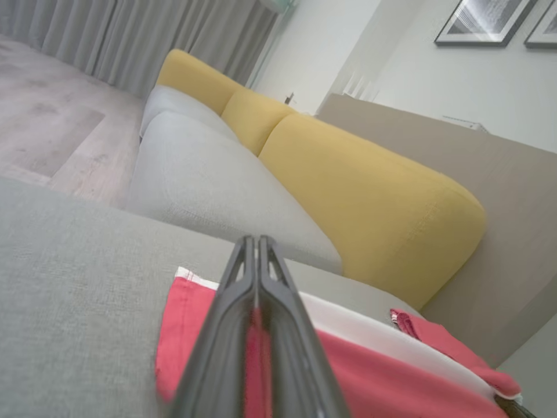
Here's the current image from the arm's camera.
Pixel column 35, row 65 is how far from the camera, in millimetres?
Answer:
2049 mm
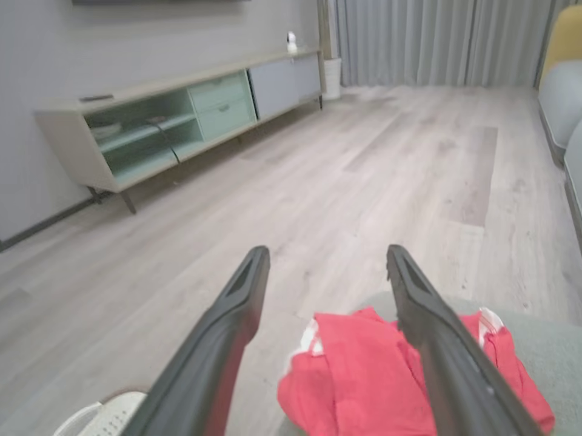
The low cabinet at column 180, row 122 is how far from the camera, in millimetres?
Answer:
1603 mm
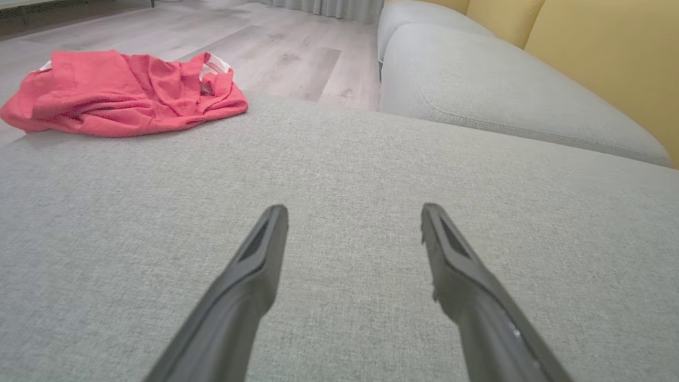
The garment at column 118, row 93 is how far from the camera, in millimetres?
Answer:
328 mm
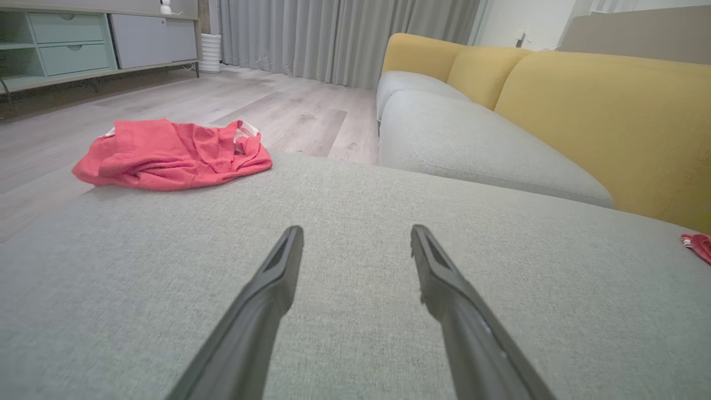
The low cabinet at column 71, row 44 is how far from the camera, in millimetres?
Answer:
1346 mm
